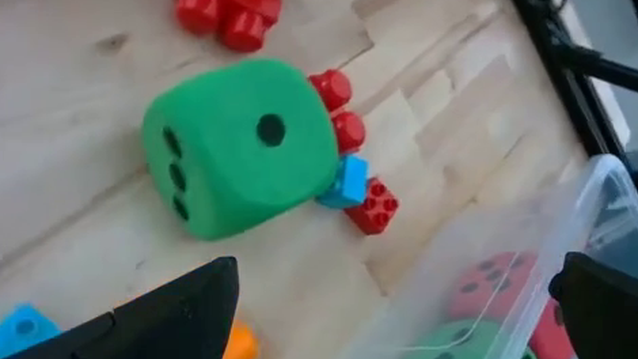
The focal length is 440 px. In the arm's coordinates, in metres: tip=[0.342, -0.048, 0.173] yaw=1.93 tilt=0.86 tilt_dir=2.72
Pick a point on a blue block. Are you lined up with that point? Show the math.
Blue block: pixel (25, 328)
Going straight down, the gripper lands at: (170, 285)
Error right in the picture: about -0.066 m
Error up in the picture: about -0.020 m
Picture right, in the arm's axes = (cos(yaw), sin(yaw)) = (cos(1.93), sin(1.93)) = (-0.352, 0.936)
Picture up, in the arm's axes = (-sin(yaw), cos(yaw)) = (-0.936, -0.352)
Move = error right * picture right + error up * picture up = -0.066 * (-0.352, 0.936) + (-0.020) * (-0.936, -0.352) = (0.042, -0.055) m
Goal = tip + move = (0.342, -0.048) + (0.042, -0.055) = (0.384, -0.103) m
Distance to move = sqrt(0.042^2 + (-0.055)^2) = 0.069 m
Lined up (within 0.02 m)? 0.069 >= 0.02, so no
